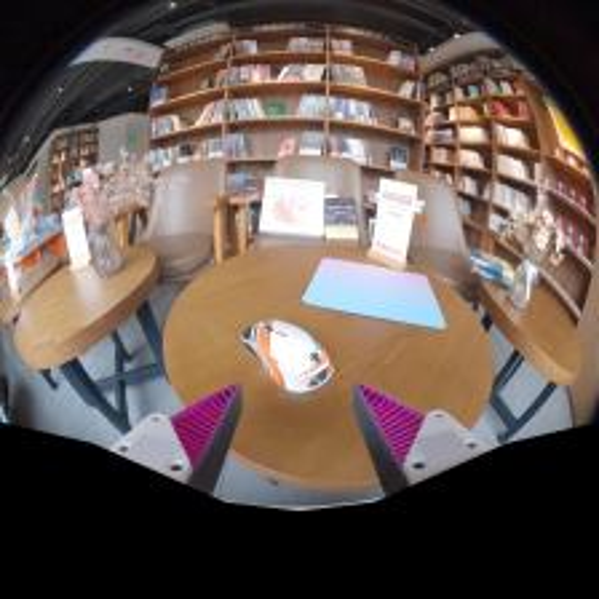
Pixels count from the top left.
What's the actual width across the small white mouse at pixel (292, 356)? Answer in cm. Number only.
6.7
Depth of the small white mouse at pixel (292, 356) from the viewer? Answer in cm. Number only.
25.1
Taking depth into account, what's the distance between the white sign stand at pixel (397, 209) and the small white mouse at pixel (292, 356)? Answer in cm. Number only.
44.3
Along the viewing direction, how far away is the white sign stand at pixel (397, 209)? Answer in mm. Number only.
500
